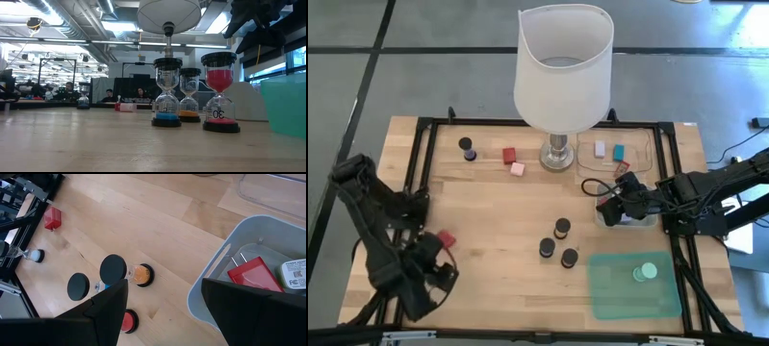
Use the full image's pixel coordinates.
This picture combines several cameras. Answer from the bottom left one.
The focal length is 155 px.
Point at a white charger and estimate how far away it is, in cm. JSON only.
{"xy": [294, 271], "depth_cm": 17.4}
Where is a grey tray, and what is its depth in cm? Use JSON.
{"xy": [195, 299], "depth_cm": 19.7}
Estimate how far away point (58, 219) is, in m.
0.482
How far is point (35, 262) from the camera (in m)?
0.515
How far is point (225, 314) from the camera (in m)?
0.081
